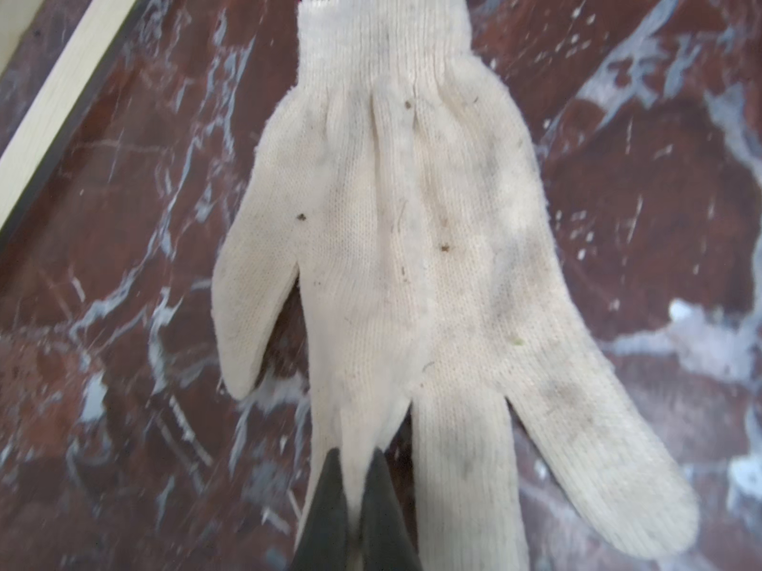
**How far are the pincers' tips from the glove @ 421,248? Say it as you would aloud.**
Three inches

